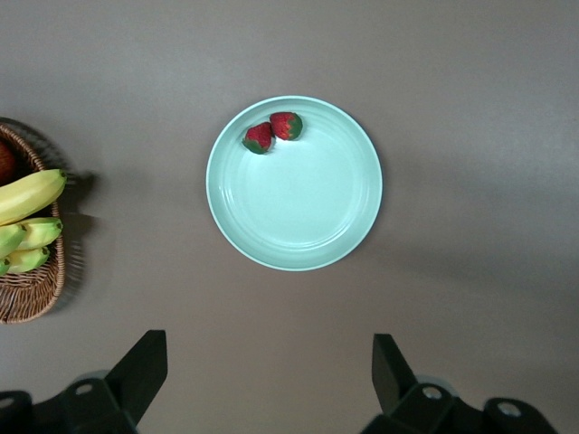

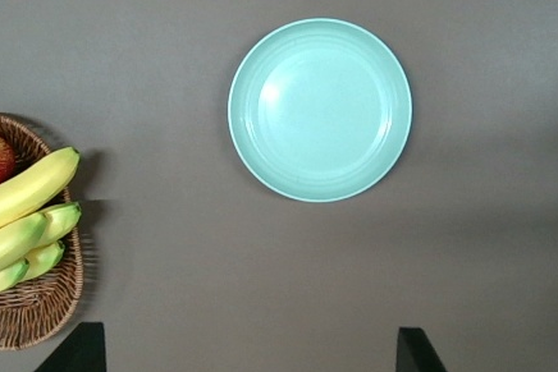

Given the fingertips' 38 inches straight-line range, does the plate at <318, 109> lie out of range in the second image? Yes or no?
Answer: No
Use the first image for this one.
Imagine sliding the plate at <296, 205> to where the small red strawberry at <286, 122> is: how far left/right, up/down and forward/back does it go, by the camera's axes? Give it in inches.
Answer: Left 0.4 inches / up 3.4 inches / back 1.8 inches
